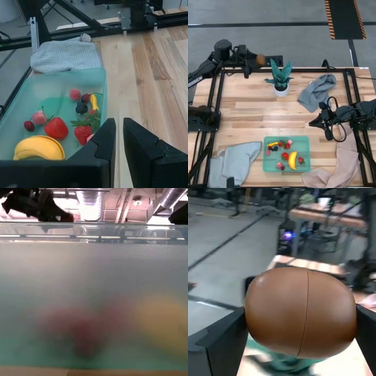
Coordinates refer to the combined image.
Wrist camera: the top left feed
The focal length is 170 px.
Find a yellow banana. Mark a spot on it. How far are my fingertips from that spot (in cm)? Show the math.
Where the fingertips would meet: at (119, 123), depth: about 10.9 cm
Yellow banana: at (38, 149), depth: about 28.7 cm
Forward = object depth - fingertip depth = 28.7 - 10.9 = 17.8 cm
Right of the fingertips: about -11.9 cm
Down from the fingertips: about 7.4 cm
Distance = sqrt(forward^2 + right^2 + down^2) = sqrt(17.8^2 + (-11.9)^2 + 7.4^2) = 22.7 cm
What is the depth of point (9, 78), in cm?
216.9
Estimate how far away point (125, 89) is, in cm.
40.8
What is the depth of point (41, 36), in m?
0.64
